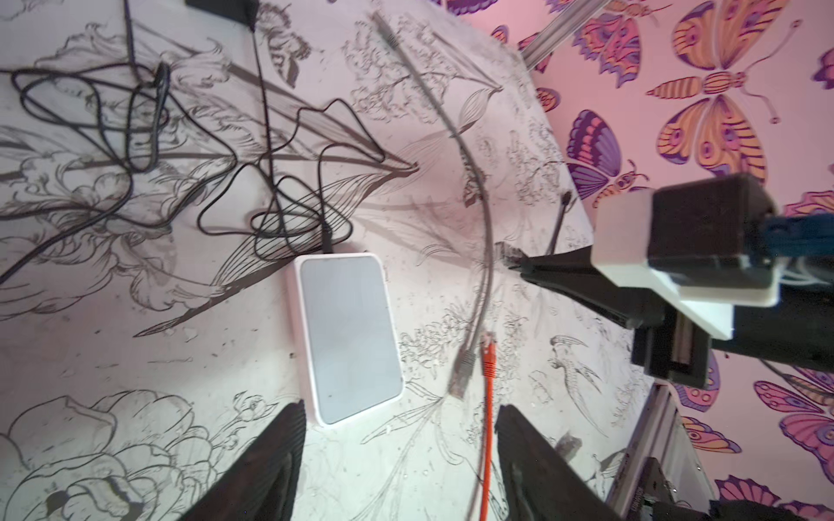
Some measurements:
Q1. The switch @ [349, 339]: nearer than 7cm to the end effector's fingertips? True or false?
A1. false

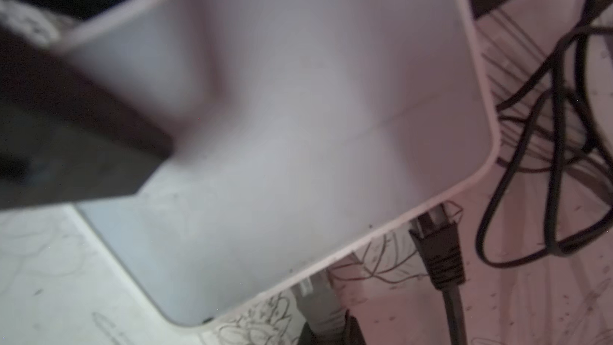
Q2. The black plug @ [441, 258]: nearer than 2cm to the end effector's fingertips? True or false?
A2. false

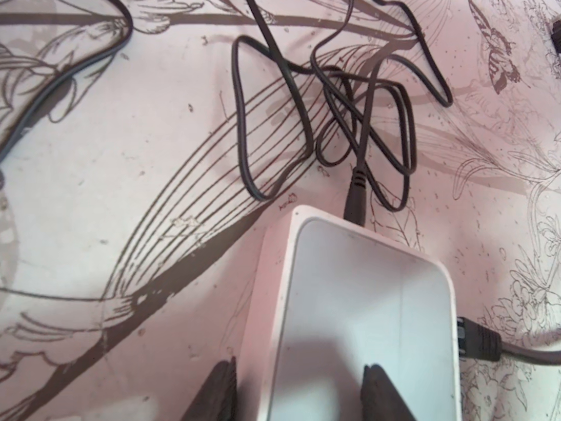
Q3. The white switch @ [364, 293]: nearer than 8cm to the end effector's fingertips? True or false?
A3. true

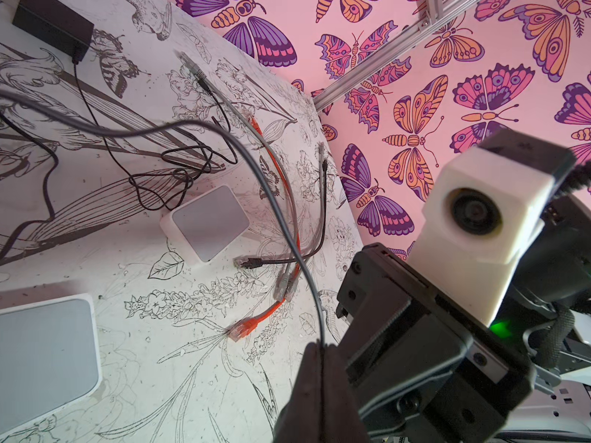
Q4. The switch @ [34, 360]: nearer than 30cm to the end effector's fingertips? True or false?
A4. true

